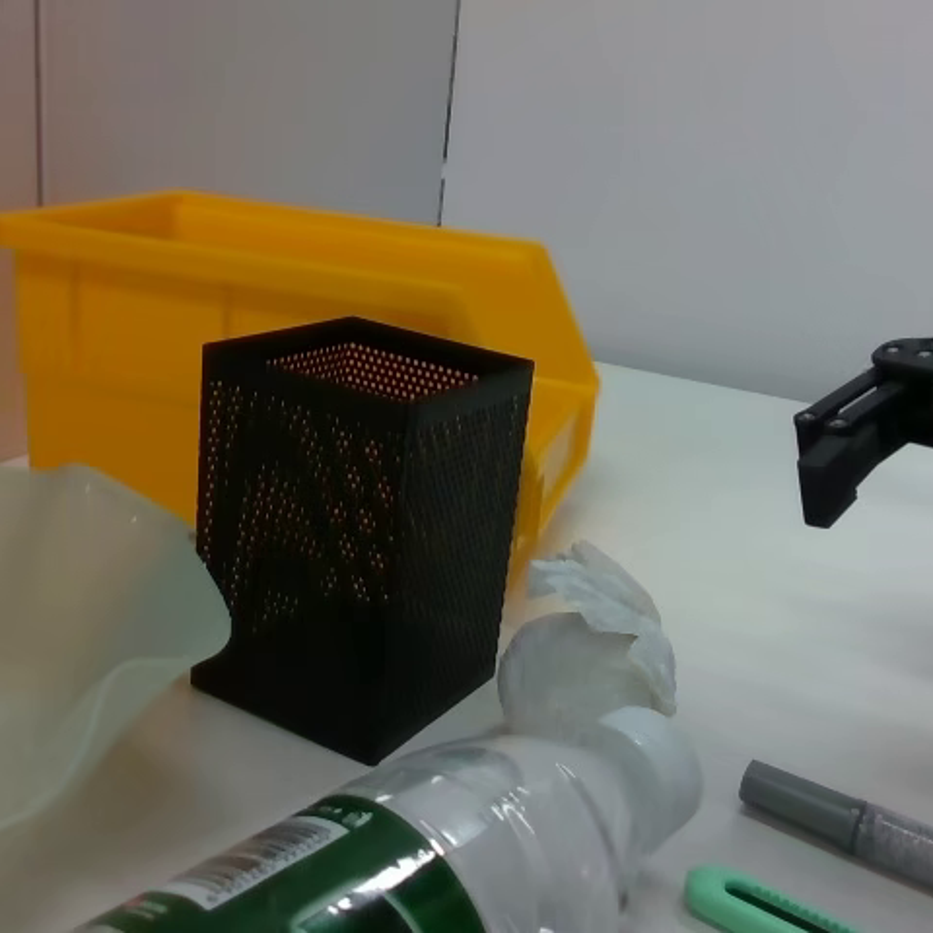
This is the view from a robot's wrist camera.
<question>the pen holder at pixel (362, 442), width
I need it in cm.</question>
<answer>roughly 9.5 cm</answer>
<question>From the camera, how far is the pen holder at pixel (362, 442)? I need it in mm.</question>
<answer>Its depth is about 304 mm.</answer>
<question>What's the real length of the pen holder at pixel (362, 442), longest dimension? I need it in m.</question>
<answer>Best guess, 0.135 m.</answer>
